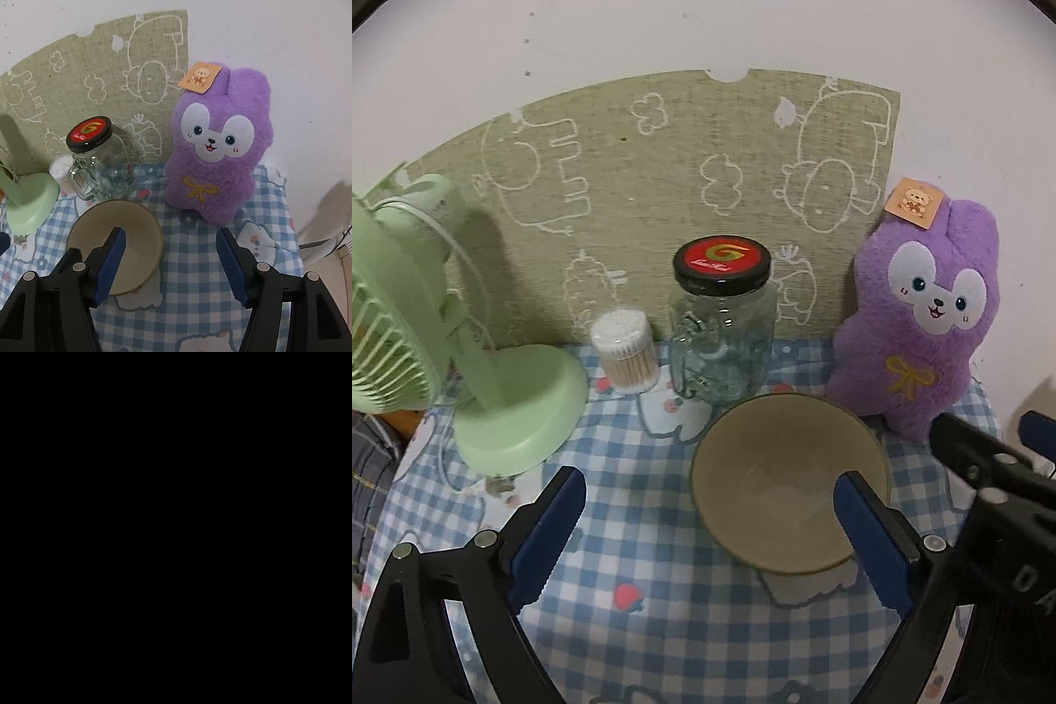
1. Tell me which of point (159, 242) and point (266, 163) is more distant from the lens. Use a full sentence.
Ranking point (159, 242) and point (266, 163) by depth, the farther comes out as point (266, 163).
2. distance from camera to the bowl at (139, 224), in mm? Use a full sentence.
From the look of it, the bowl at (139, 224) is 223 mm from the camera.
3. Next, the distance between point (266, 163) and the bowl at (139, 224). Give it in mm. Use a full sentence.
As the crow flies, point (266, 163) to the bowl at (139, 224) is 277 mm.
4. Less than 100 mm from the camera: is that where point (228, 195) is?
no
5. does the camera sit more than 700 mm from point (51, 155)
no
